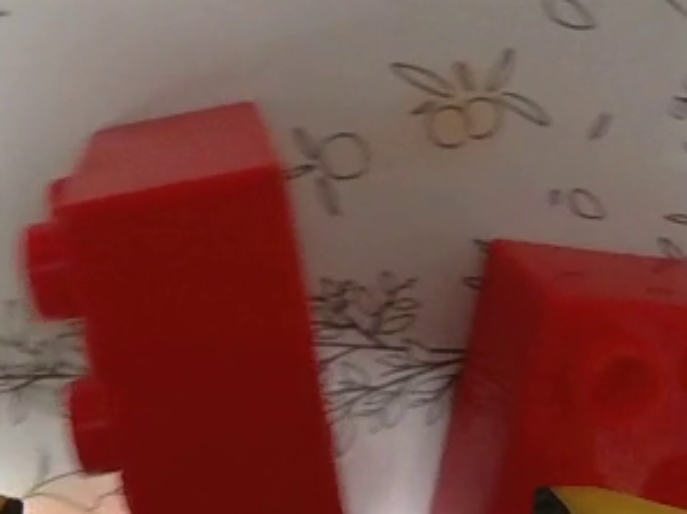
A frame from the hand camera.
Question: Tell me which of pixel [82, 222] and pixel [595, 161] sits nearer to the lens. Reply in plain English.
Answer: Pretty sure it's pixel [82, 222].

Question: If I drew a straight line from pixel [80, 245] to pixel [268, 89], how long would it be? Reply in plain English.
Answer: I get 3.3 centimetres.

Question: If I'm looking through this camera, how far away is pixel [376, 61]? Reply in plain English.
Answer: Estimated at 10.3 centimetres.

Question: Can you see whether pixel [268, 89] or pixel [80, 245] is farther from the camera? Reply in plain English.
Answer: Looks like pixel [268, 89].

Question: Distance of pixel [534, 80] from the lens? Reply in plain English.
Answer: Roughly 10.7 centimetres from the viewpoint.

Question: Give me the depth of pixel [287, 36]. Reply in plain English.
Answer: 10.0 centimetres, roughly.

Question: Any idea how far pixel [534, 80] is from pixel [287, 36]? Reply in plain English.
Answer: Around 3.0 centimetres, point to point.

